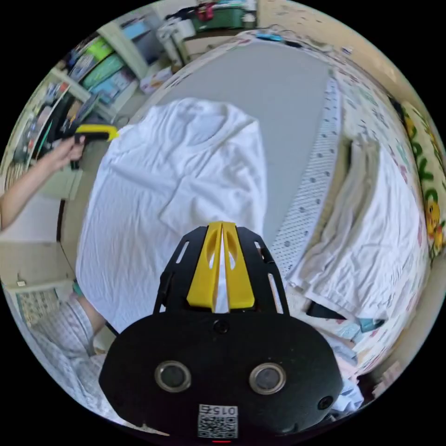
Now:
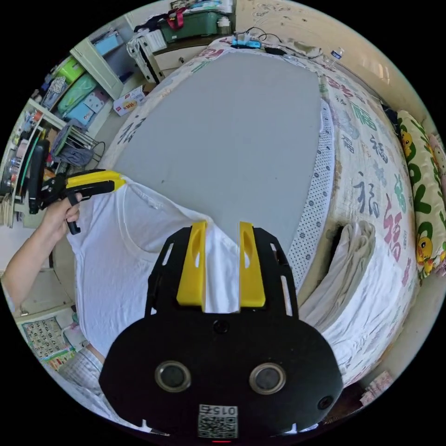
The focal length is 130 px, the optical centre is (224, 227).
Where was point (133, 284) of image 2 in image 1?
[165, 168]
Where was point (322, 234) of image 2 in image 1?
[337, 140]
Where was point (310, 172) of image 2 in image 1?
[320, 105]
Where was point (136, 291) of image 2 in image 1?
[166, 174]
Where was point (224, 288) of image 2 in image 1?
[265, 158]
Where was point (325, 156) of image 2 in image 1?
[331, 101]
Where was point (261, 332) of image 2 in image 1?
on the gripper
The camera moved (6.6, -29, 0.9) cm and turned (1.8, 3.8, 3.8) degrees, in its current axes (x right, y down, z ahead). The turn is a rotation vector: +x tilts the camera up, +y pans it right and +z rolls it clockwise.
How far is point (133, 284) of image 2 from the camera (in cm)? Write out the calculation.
Match in image 1: (165, 168)
Lens distortion: too large to triangulate
Depth by eye ≈ 28.7 cm
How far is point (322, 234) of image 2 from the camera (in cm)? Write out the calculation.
Match in image 1: (337, 140)
Lens distortion: too large to triangulate
Depth by eye ≈ 26.5 cm
